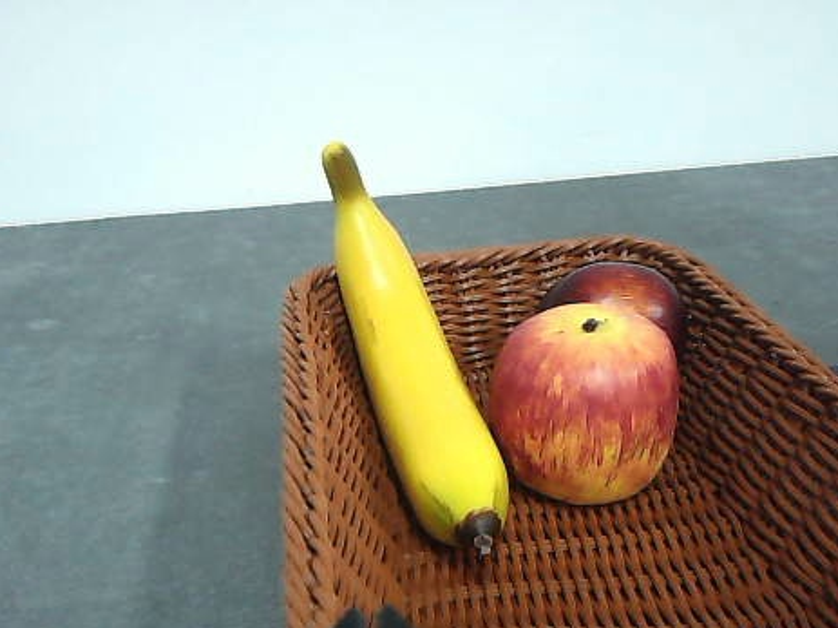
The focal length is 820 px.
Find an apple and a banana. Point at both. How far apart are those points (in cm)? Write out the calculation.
Apple: at (585, 375), depth ≈ 28.9 cm
Banana: at (437, 435), depth ≈ 29.3 cm
Gap across the image ≈ 5.6 cm
Depth gap = 29.3 - 28.9 = 0.4 cm
Straight-line distance = √(gap across the image² + depth gap²) = √(5.6² + 0.4²) = 5.6 cm
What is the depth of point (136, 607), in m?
0.304
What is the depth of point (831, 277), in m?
0.513
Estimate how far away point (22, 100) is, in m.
0.638
